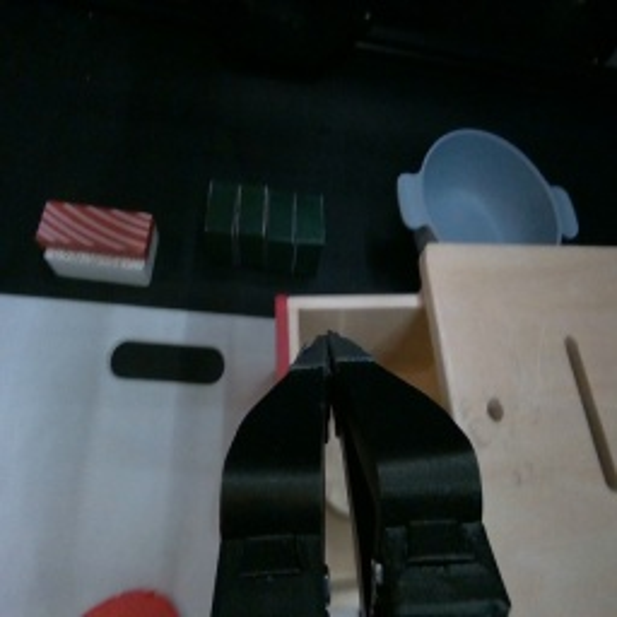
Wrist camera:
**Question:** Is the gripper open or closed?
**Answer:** The gripper is closed, with its fingertips together.

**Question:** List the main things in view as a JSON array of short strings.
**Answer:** ["black gripper", "blue bowl with two handles", "green block with lines across it", "red and white block", "wooden drawer", "light wooden surface with a slot and a hole", "white surface with a dark oblong slot", "red rounded object"]

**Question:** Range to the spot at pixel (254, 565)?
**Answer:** The depth is 69 mm.

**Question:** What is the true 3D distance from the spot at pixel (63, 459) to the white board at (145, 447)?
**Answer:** Approximately 56 mm.

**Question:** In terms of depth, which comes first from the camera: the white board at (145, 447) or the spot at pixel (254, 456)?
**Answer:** The spot at pixel (254, 456) is closest.

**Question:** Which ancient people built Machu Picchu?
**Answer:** The Inca

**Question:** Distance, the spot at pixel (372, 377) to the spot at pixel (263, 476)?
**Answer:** Roughly 41 mm in a straight line.

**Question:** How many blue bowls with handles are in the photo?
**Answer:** There is one blue bowl with handles.

